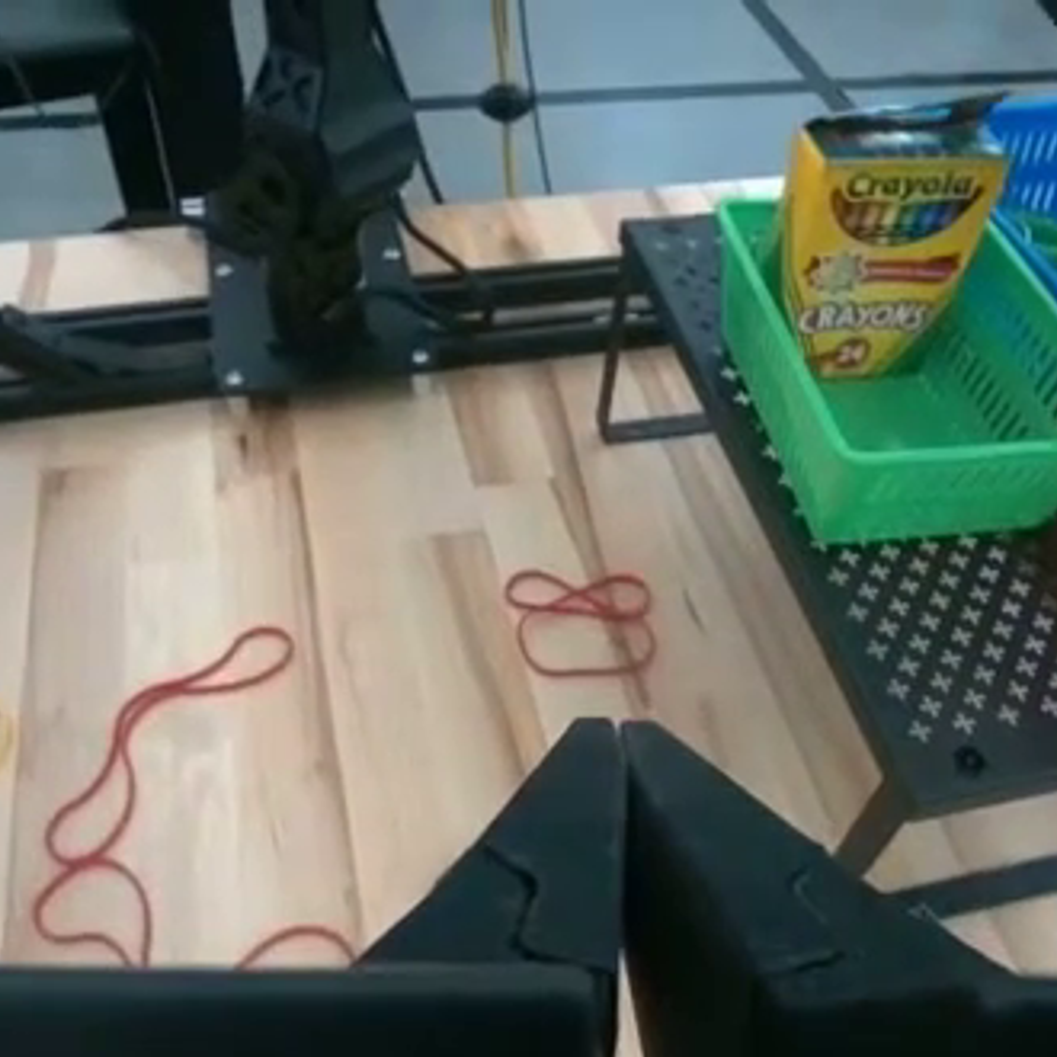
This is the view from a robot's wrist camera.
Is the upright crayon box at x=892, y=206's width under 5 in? Yep.
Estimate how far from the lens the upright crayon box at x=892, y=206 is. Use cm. 37.0
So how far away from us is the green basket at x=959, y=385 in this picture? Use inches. 16.6
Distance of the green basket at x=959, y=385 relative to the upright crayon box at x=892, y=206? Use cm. 8.8
